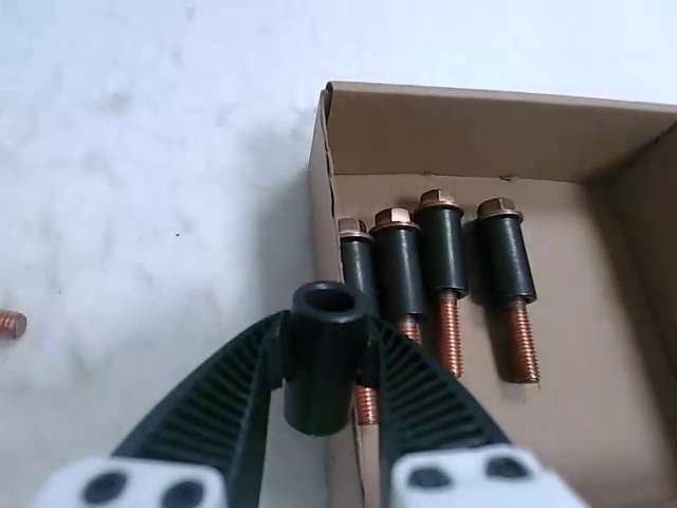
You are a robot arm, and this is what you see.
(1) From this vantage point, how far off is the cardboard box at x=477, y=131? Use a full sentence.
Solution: In camera coordinates, the cardboard box at x=477, y=131 has a depth of 19.8 centimetres.
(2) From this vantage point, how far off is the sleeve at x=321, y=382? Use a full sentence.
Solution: In camera coordinates, the sleeve at x=321, y=382 has a depth of 12.5 centimetres.
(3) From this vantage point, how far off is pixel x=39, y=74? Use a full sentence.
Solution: In camera coordinates, pixel x=39, y=74 has a depth of 21.0 centimetres.
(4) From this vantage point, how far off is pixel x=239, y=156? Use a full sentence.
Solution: In camera coordinates, pixel x=239, y=156 has a depth of 21.2 centimetres.
